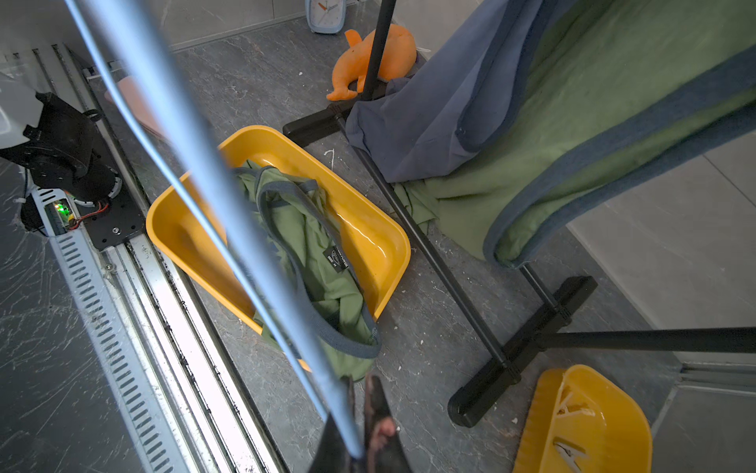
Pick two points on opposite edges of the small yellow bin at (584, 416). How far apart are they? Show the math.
Real size: about 18.8 cm
Edges: (527, 418), (645, 418)
Size in the image = 645 - 527 = 118 px
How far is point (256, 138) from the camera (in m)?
0.455
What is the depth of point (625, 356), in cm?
53.8
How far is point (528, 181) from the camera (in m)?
0.214
